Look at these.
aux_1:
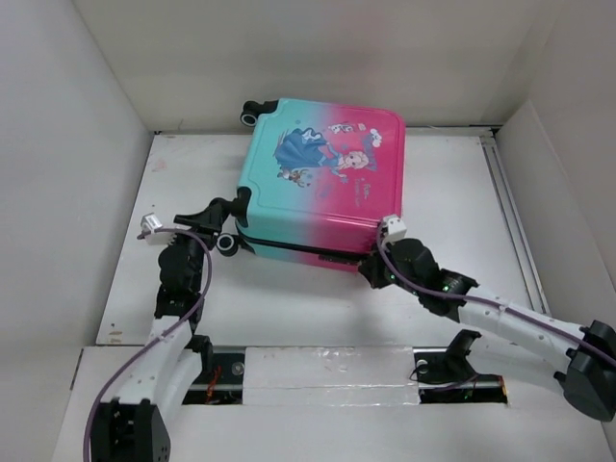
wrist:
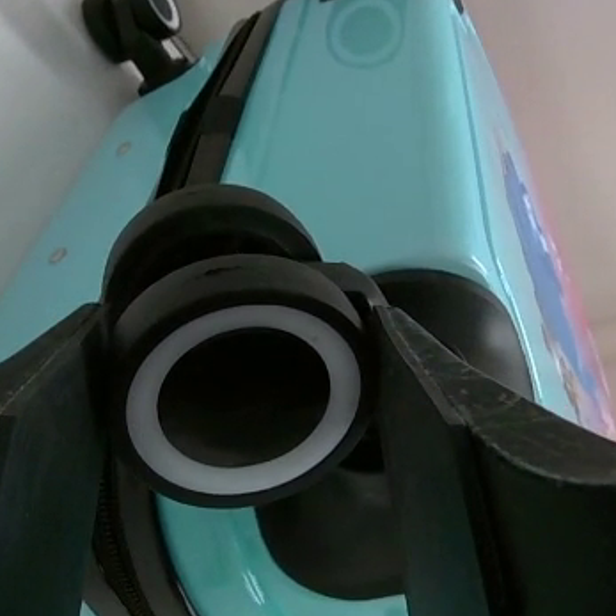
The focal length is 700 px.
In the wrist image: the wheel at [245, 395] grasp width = 49mm
